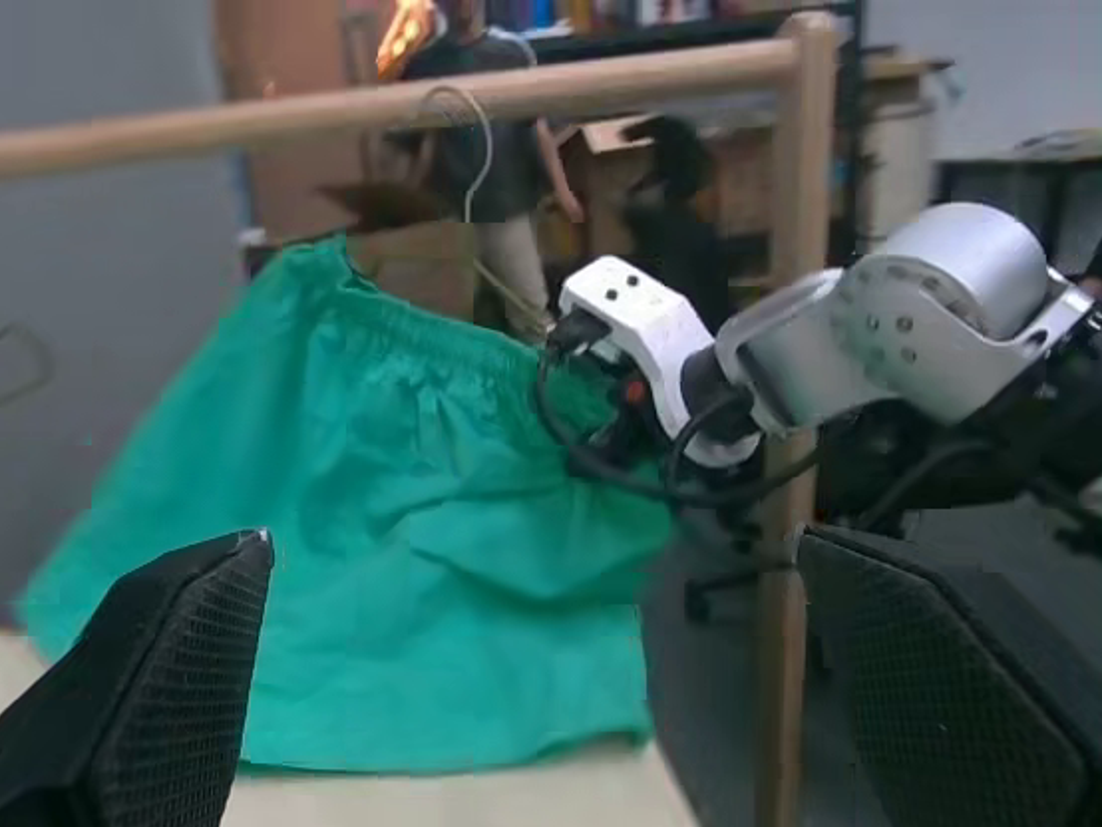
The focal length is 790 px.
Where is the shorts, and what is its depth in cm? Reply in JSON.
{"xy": [376, 539], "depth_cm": 46.7}
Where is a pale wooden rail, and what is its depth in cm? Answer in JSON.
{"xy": [317, 120], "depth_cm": 47.4}
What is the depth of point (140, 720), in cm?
6.5
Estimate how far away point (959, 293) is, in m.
0.28
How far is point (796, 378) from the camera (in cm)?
34.9
